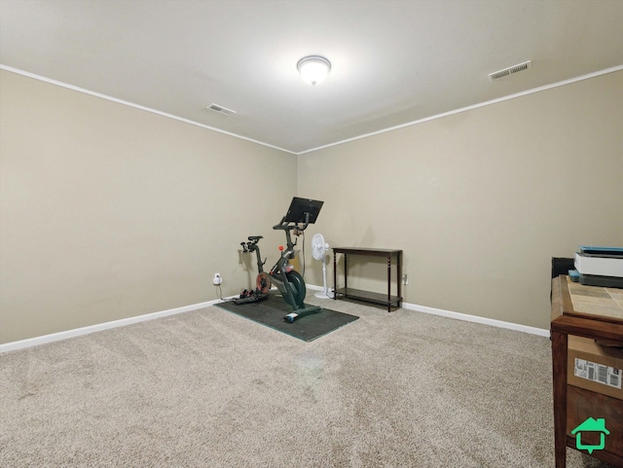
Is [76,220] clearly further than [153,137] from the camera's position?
No

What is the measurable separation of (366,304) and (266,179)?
8.98 ft

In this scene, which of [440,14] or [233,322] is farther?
[233,322]

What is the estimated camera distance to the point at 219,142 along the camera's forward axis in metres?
4.05

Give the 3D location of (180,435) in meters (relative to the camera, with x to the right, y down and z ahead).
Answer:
(-0.73, 1.12, 1.45)

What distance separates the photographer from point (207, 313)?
11.6ft

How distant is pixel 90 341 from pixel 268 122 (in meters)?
3.33

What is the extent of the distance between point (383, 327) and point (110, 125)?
3.93m

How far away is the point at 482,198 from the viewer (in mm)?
3131

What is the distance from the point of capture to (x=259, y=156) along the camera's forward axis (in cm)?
460

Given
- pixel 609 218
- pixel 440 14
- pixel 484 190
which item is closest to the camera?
pixel 440 14

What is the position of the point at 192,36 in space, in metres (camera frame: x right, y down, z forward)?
(-0.93, -1.54, 2.04)

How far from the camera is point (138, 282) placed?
3.24 metres

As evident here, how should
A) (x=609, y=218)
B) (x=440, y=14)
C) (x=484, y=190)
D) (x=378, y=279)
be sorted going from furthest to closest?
(x=378, y=279) > (x=484, y=190) > (x=609, y=218) > (x=440, y=14)

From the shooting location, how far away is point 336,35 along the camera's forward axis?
2.04 m

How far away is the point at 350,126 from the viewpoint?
3.87 metres

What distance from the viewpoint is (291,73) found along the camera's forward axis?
253cm

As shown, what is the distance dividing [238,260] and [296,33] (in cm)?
320

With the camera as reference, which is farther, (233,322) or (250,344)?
(233,322)

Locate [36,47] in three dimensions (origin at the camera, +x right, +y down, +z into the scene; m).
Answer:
(-2.29, -1.55, 2.17)

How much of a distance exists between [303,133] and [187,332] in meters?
3.24

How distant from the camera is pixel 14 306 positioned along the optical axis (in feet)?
8.16

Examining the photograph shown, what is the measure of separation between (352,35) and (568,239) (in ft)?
9.38
